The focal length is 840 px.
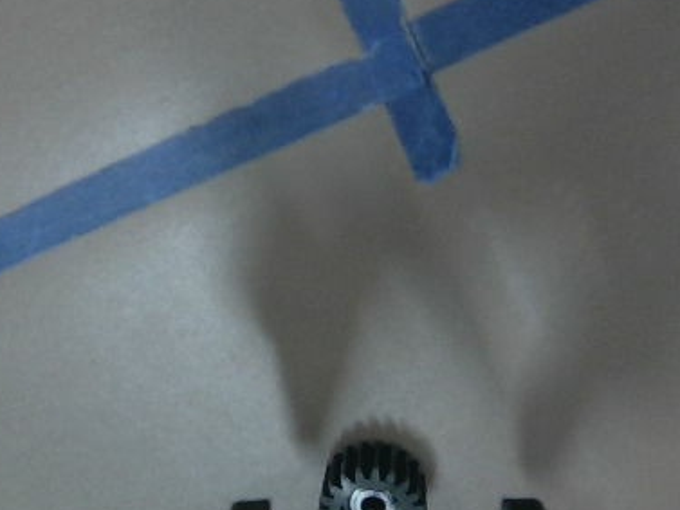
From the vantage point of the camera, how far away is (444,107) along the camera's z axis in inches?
5.90

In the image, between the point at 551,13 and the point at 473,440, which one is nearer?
the point at 551,13

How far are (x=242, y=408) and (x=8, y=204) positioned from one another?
6.2 centimetres

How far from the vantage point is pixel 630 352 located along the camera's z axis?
0.535 feet

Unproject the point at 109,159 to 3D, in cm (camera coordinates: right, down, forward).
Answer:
(-4.4, -1.8, 15.7)

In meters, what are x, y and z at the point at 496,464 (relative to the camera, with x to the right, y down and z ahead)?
(0.032, 0.043, 0.173)

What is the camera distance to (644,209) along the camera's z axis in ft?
0.50

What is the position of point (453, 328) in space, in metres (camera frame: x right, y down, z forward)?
(0.022, 0.014, 0.164)

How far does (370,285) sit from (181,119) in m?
0.05

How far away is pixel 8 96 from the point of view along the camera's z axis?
0.508 ft

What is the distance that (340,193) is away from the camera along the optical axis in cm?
15.6

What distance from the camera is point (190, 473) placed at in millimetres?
179

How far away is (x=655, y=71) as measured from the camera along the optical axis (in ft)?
0.48

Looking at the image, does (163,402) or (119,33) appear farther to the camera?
(163,402)

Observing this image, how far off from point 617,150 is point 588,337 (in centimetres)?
3.7

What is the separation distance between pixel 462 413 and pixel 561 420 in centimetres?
2.0

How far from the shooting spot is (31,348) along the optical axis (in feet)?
0.56

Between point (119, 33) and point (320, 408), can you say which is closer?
point (119, 33)

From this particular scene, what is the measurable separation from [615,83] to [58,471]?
0.14 meters

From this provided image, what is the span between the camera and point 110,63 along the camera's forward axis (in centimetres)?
15.1

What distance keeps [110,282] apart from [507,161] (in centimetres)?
8.0
